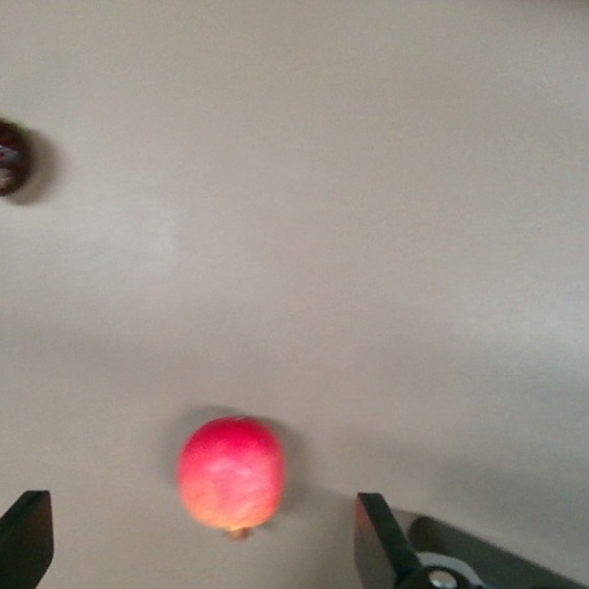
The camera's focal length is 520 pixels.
The gripper needs to line up with the pomegranate seen at (233, 458); what side-to-side move does that take?
right 0.3 in

distance from camera to the pomegranate seen at (233, 458)?
13.4 in

